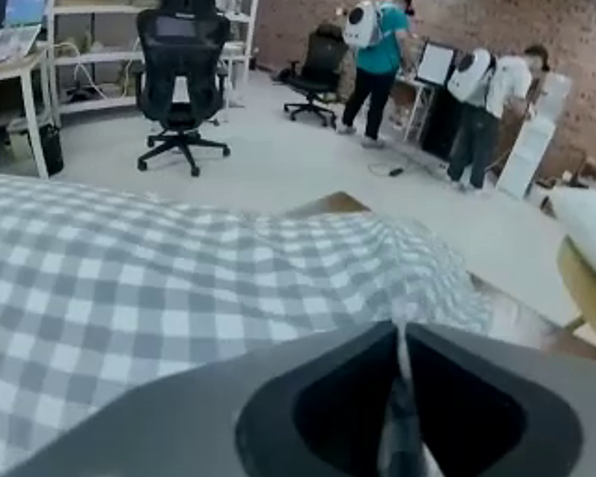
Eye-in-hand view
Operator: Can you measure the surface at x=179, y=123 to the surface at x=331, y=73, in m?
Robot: Close to 1.657 m.
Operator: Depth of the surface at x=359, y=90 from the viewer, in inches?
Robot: 83.5 in.
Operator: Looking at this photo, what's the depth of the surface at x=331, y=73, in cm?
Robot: About 246.2 cm from the camera.
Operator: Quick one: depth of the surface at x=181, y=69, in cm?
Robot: Close to 131.5 cm.
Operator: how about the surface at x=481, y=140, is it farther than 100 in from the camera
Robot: No.
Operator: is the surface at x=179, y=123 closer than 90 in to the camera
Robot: Yes.
